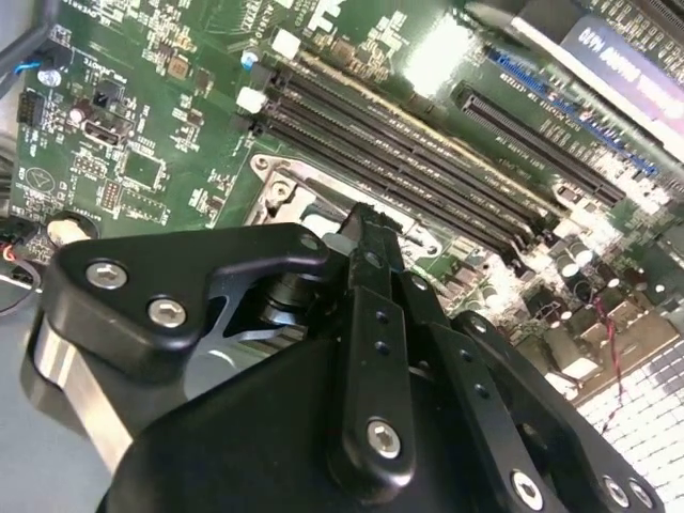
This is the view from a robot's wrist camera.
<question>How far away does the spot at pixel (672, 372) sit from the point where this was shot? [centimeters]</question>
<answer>20.1 cm</answer>
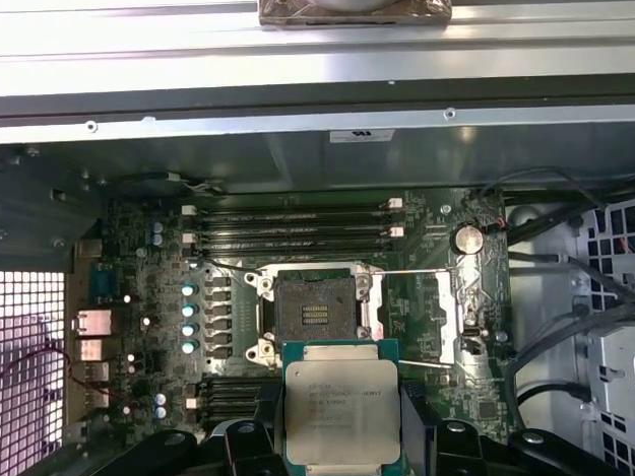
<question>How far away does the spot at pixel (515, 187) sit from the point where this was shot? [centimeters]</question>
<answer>30.9 cm</answer>
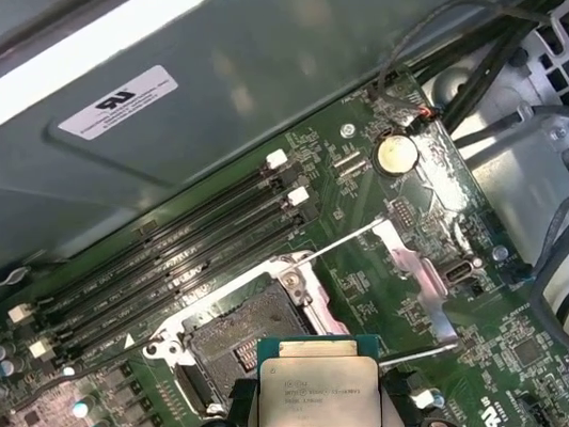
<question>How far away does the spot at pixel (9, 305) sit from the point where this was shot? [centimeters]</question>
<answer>22.4 cm</answer>
